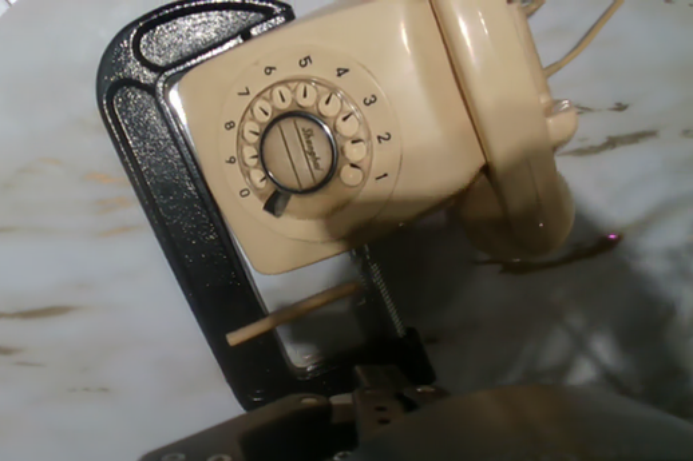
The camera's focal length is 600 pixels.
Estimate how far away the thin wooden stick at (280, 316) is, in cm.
42.0
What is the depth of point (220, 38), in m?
0.39
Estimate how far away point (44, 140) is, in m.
0.40
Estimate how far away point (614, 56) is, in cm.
41.6
